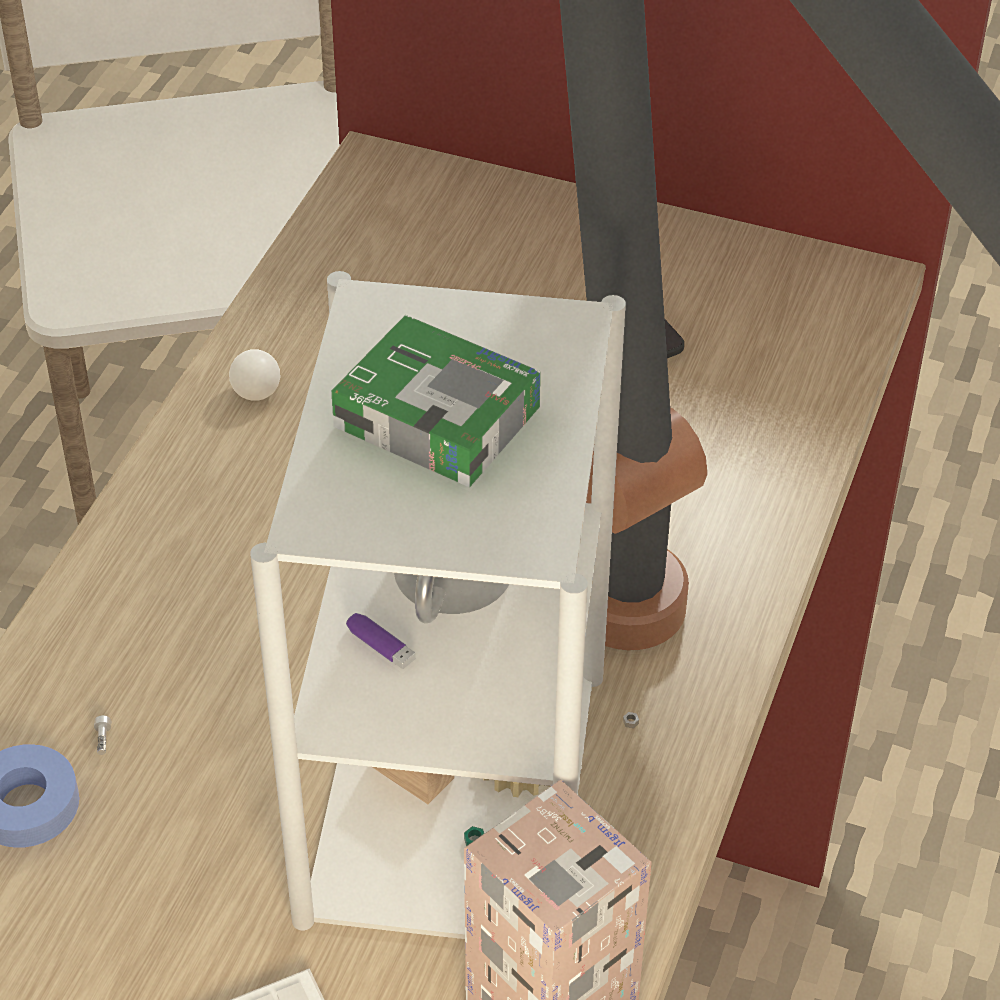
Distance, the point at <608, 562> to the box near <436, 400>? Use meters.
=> 0.29 m
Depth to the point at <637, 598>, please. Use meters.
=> 1.54 m
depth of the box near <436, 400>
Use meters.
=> 1.19 m
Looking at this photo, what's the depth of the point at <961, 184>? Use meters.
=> 1.06 m
